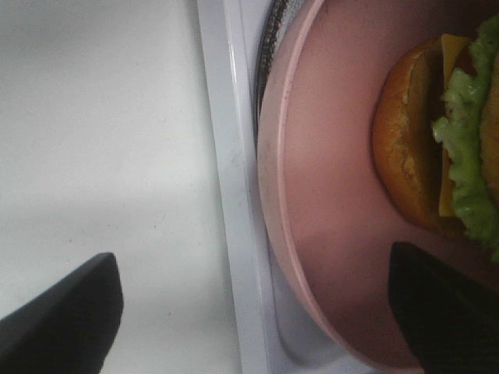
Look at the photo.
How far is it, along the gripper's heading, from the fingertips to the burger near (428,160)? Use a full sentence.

Along the gripper's pointing direction, the burger near (428,160) lies ahead of the fingertips by 71 mm.

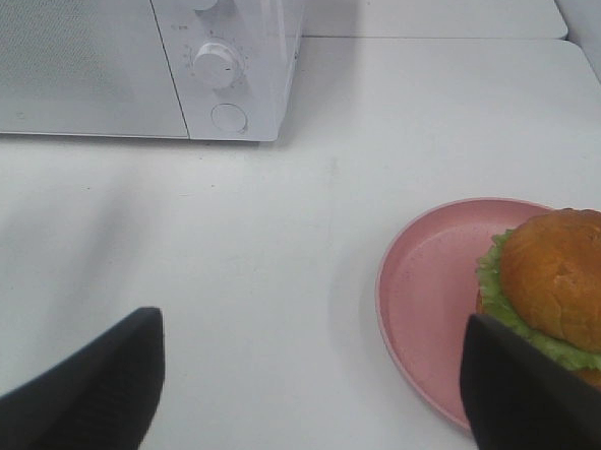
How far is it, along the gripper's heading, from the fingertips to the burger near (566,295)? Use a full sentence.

Along the gripper's pointing direction, the burger near (566,295) lies ahead of the fingertips by 128 mm.

